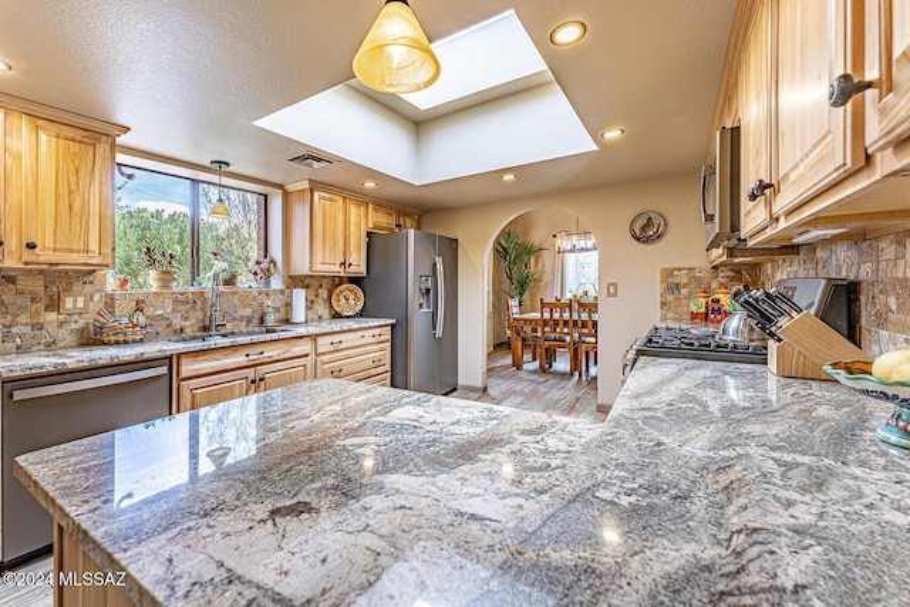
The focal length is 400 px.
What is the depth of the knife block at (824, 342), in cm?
135.9
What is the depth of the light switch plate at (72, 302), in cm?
240.5
